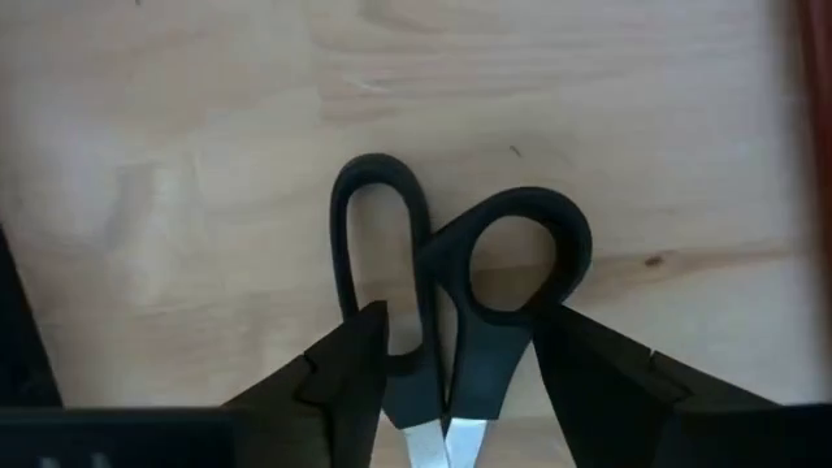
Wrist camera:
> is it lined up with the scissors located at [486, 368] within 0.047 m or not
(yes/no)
yes
